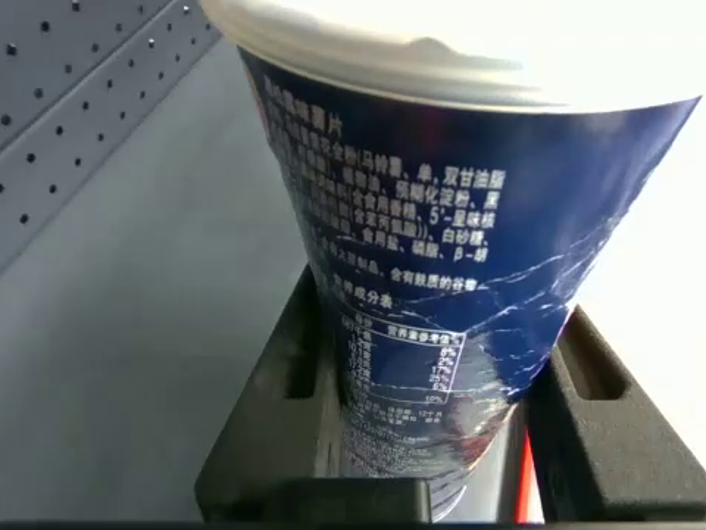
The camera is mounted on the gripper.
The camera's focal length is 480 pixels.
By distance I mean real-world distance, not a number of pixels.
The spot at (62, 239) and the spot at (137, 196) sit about 51 millimetres from each other.
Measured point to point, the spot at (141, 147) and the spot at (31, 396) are 184 millimetres apart.
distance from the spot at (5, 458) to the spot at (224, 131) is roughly 239 millimetres
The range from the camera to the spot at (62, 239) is 305 millimetres.
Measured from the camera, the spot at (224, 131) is 366 millimetres away.
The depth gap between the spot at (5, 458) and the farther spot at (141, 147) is 126 millimetres.
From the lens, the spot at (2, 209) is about 282 millimetres away.
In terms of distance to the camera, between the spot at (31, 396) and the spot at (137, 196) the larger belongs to the spot at (137, 196).
